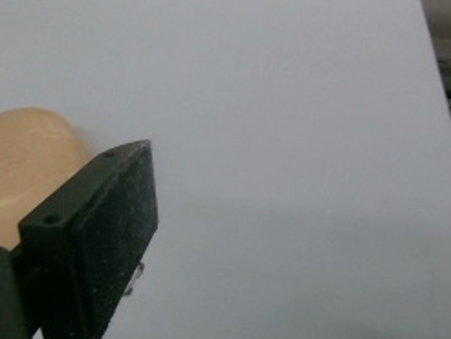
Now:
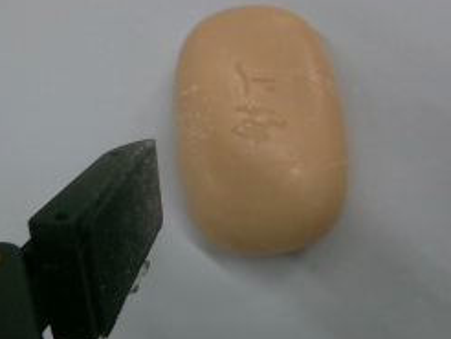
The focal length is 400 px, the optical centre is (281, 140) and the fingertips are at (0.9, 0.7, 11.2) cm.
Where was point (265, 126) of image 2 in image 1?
[6, 166]
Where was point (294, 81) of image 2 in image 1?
[32, 135]
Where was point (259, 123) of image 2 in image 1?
[0, 166]
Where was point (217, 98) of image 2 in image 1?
out of view
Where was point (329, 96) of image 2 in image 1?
[65, 137]
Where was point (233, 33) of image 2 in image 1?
out of view
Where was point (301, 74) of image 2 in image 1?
[39, 130]
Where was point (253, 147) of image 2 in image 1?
out of view
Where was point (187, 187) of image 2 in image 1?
out of view
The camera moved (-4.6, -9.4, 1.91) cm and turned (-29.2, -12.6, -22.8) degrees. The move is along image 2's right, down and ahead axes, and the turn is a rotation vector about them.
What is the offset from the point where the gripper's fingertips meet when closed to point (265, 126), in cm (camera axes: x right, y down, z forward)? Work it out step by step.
In image 1: (6, 166)
Lens distortion: small
Corrected for the turn = (6, 166) rotated by (29.2, 12.6, 22.8) degrees = (140, -138)
Shift in y = -138 - 126 = -264 px
Pixels from centre = -138 - 140 = -278 px
Depth = (focal length * move down - pixels from centre * move ahead) / shift = (400 * (-9.4) - (-278) * 1.91) / (-264) = (-3760 - (-530.98)) / (-264) = -3229.02 / (-264) = 12.2 cm
Right of the camera = (x - centre x) * depth / focal length = (265 - 281) * 12.2 / 400 = -0.5 cm
Down from the camera = (y - centre y) * depth / focal length = (126 - 140) * 12.2 / 400 = -0.4 cm
Offset = (right, down, depth) - fingertips = (-0.5, -0.4, 12.2) - (0.9, 0.7, 11.2) = (-1.4, -1.1, 1.0) cm
Would closing now pinch that exact spot? maybe
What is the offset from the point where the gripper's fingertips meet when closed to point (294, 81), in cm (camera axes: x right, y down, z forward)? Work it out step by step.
In image 1: (32, 135)
Lens distortion: small
Corrected for the turn = (32, 135) rotated by (29.2, 12.6, 22.8) degrees = (169, -168)
Shift in y = -168 - 81 = -249 px
Pixels from centre = -168 - 140 = -308 px
Depth = (focal length * move down - pixels from centre * move ahead) / shift = (400 * (-9.4) - (-308) * 1.91) / (-249) = (-3760 - (-588.28)) / (-249) = -3171.72 / (-249) = 12.7 cm
Right of the camera = (x - centre x) * depth / focal length = (294 - 281) * 12.7 / 400 = 0.4 cm
Down from the camera = (y - centre y) * depth / focal length = (81 - 140) * 12.7 / 400 = -1.9 cm
Offset = (right, down, depth) - fingertips = (0.4, -1.9, 12.7) - (0.9, 0.7, 11.2) = (-0.5, -2.6, 1.5) cm
Would closing now pinch that exact spot? no
